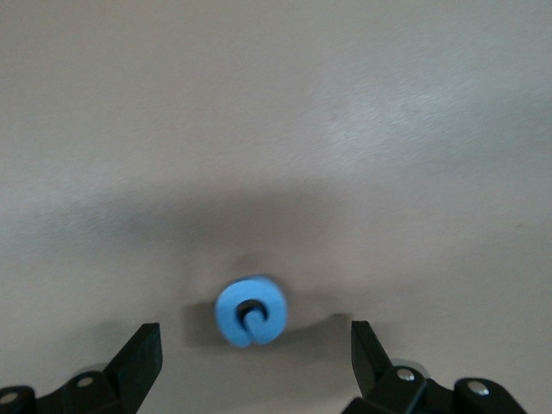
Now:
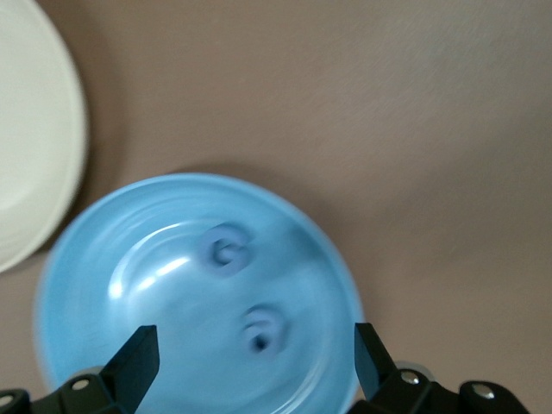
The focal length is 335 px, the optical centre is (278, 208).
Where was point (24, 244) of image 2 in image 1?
out of view
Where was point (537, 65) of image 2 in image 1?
[111, 229]
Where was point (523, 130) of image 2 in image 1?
[83, 296]
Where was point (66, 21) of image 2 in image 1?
out of view
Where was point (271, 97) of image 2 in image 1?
out of view
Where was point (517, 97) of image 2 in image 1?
[82, 256]
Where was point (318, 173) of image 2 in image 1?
out of view
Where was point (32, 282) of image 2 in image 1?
out of view
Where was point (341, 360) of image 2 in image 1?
out of view
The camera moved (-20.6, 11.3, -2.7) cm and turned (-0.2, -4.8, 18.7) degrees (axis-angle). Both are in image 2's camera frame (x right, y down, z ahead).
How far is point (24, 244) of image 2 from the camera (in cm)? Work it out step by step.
In image 1: out of view, so can't triangulate
Estimated depth ≈ 20.5 cm
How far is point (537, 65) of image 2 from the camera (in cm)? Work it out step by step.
In image 1: (111, 229)
Lens distortion: small
Corrected for the turn = (111, 229) rotated by (0.2, 4.8, -18.7) degrees = (159, 273)
Parallax in x = 159 - 537 = -378 px
Pixels from centre = 159 - 278 = -119 px
Depth = (focal length · move right - pixels from centre · move ahead) / parallax = (335 · (-20.6) - (-119) · (-2.7)) / (-378) = (-6901 - 321.3) / (-378) = -7222.3 / (-378) = 19.1 cm
